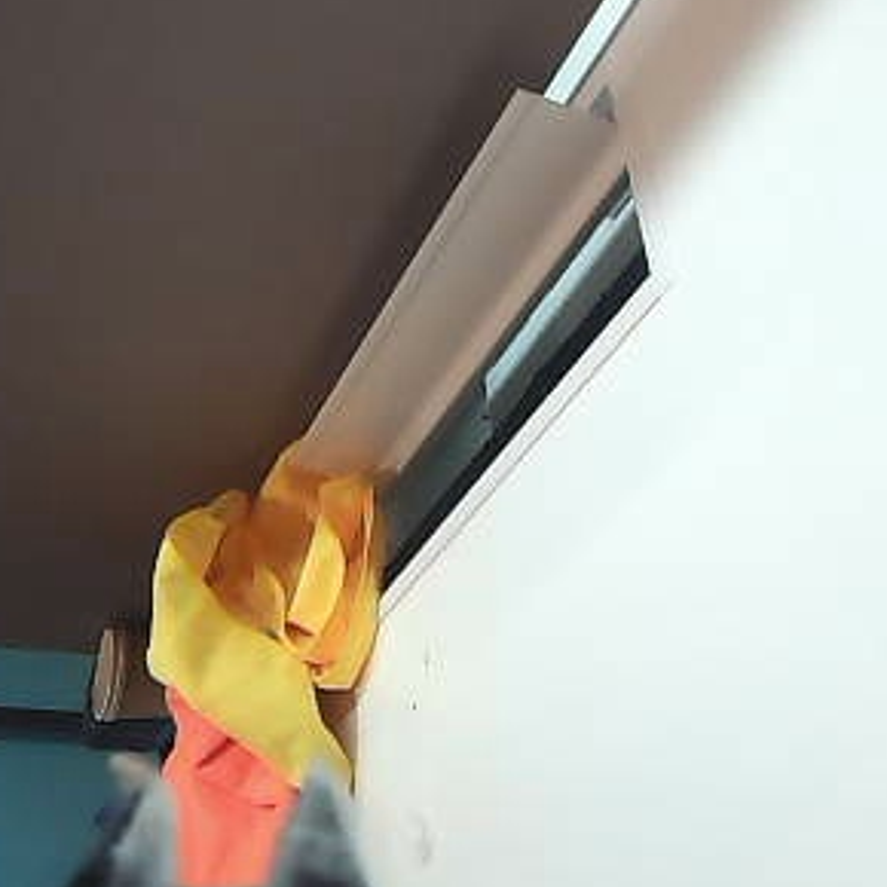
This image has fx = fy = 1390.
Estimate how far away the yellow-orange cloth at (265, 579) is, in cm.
90.7
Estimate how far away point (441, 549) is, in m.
0.800
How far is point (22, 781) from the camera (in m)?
3.064
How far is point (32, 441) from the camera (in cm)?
93.7
